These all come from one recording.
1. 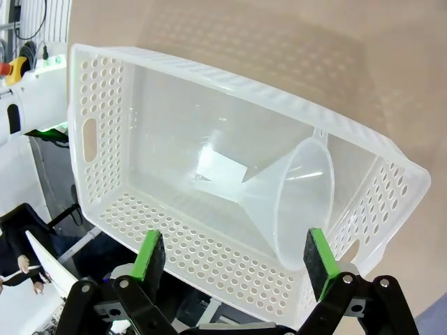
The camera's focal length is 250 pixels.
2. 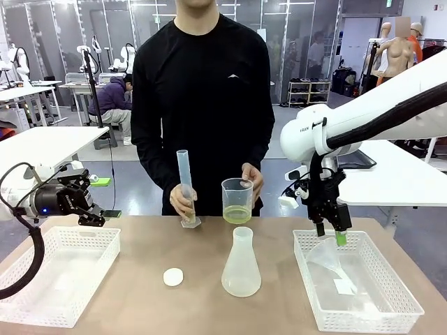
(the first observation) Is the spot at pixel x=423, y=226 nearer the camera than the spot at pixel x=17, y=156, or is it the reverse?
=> The spot at pixel x=423, y=226
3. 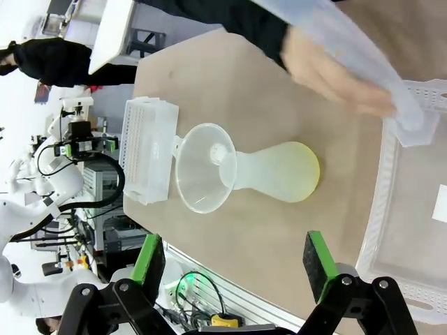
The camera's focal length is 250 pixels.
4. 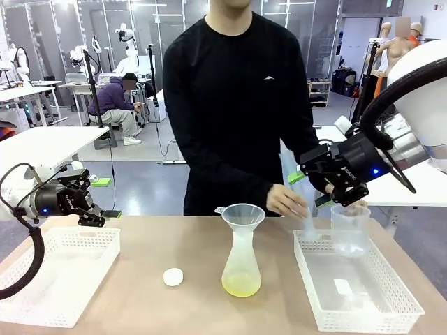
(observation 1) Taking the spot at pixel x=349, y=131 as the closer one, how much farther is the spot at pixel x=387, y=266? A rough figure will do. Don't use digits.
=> Ninety-eight millimetres
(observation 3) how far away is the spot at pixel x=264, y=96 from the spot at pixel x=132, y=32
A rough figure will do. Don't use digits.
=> Two thousand one hundred eighty millimetres
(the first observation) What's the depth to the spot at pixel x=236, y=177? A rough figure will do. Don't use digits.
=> Two hundred fifty-six millimetres
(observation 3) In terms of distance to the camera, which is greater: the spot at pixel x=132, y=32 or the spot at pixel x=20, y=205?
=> The spot at pixel x=132, y=32
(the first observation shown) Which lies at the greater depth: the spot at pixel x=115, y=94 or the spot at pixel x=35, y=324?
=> The spot at pixel x=35, y=324
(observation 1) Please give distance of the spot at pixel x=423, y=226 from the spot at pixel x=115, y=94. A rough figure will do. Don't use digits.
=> Three hundred fifty millimetres
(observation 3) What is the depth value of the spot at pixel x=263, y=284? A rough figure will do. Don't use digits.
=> Four hundred seventy-five millimetres
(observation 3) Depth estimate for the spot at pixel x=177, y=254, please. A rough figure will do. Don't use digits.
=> Eight hundred eighty-six millimetres
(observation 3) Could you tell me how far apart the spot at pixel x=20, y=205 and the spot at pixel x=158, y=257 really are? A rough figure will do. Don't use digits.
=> Six hundred sixty-eight millimetres
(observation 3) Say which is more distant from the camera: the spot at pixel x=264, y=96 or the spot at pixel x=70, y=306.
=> The spot at pixel x=264, y=96
